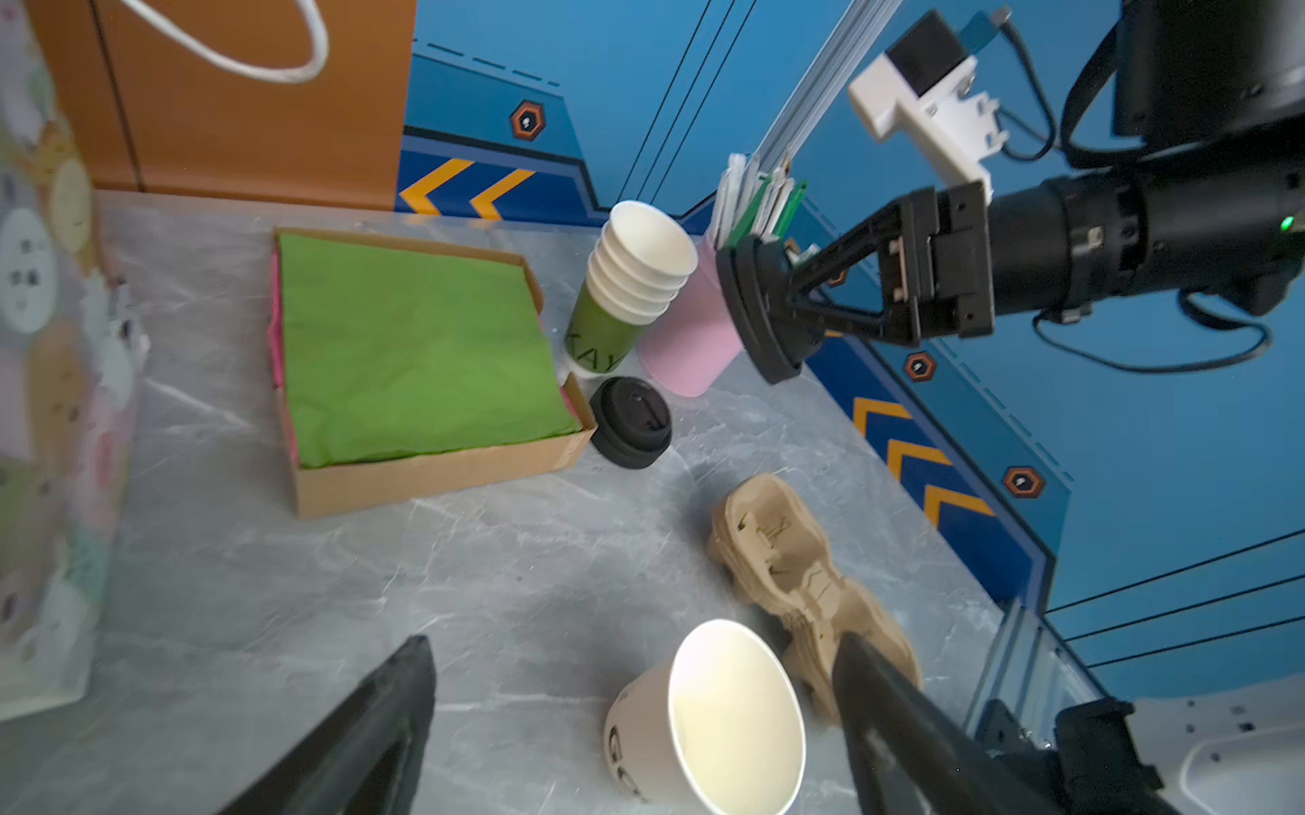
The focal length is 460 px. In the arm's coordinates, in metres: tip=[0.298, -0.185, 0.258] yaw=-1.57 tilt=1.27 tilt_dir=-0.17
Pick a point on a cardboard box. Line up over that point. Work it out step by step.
Cardboard box: pixel (342, 487)
Spot straight below the gripper: (423, 787)
Gap right in the picture ≈ -0.096 m
Gap up in the picture ≈ 0.132 m
Picture right, in the arm's axes = (cos(yaw), sin(yaw)) = (cos(-1.57), sin(-1.57)) = (0.001, -1.000)
Picture up, in the arm's axes = (-sin(yaw), cos(yaw)) = (1.000, 0.001)
Move = gap right × picture right + gap up × picture up = -0.096 × (0.001, -1.000) + 0.132 × (1.000, 0.001) = (0.132, 0.096) m
Goal = tip + move = (0.298, -0.185) + (0.132, 0.096) = (0.430, -0.089) m
Distance to move = √(0.132² + 0.096²) = 0.163 m
Lined up to begin with (within 0.02 m)? 0.163 ≥ 0.02, so no
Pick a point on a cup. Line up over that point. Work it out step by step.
Cup: pixel (704, 737)
Spot straight below the gripper: (423, 787)
Gap right in the picture ≈ 0.164 m
Gap up in the picture ≈ 0.028 m
Picture right, in the arm's axes = (cos(yaw), sin(yaw)) = (cos(-1.57), sin(-1.57)) = (0.001, -1.000)
Picture up, in the arm's axes = (-sin(yaw), cos(yaw)) = (1.000, 0.001)
Move = gap right × picture right + gap up × picture up = 0.164 × (0.001, -1.000) + 0.028 × (1.000, 0.001) = (0.028, -0.164) m
Goal = tip + move = (0.298, -0.185) + (0.028, -0.164) = (0.326, -0.349) m
Distance to move = √(0.028² + (-0.164)²) = 0.166 m
Lined up to begin with (within 0.02 m)? 0.166 ≥ 0.02, so no
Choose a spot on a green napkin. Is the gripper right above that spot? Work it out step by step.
Green napkin: pixel (419, 358)
Spot straight below the gripper: (423, 787)
Gap right in the picture ≈ -0.085 m
Gap up in the picture ≈ 0.236 m
Picture right, in the arm's axes = (cos(yaw), sin(yaw)) = (cos(-1.57), sin(-1.57)) = (0.001, -1.000)
Picture up, in the arm's axes = (-sin(yaw), cos(yaw)) = (1.000, 0.001)
Move = gap right × picture right + gap up × picture up = -0.085 × (0.001, -1.000) + 0.236 × (1.000, 0.001) = (0.236, 0.085) m
Goal = tip + move = (0.298, -0.185) + (0.236, 0.085) = (0.534, -0.100) m
Distance to move = √(0.236² + 0.085²) = 0.251 m
Lined up (within 0.02 m)? 0.251 ≥ 0.02, so no
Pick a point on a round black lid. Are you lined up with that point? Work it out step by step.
Round black lid: pixel (632, 437)
Spot straight below the gripper: (423, 787)
Gap right in the picture ≈ 0.107 m
Gap up in the picture ≈ 0.246 m
Picture right, in the arm's axes = (cos(yaw), sin(yaw)) = (cos(-1.57), sin(-1.57)) = (0.001, -1.000)
Picture up, in the arm's axes = (-sin(yaw), cos(yaw)) = (1.000, 0.001)
Move = gap right × picture right + gap up × picture up = 0.107 × (0.001, -1.000) + 0.246 × (1.000, 0.001) = (0.246, -0.107) m
Goal = tip + move = (0.298, -0.185) + (0.246, -0.107) = (0.544, -0.292) m
Distance to move = √(0.246² + (-0.107)²) = 0.268 m
Lined up (within 0.02 m)? 0.268 ≥ 0.02, so no
